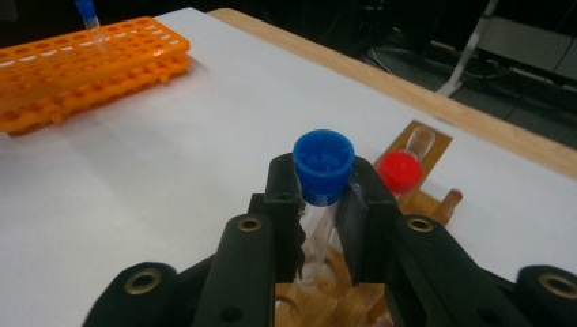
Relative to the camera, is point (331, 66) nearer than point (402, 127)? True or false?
false
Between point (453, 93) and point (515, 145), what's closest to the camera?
point (515, 145)
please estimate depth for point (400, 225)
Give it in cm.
7.0
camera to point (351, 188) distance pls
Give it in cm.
8.4
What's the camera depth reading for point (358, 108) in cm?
40.3
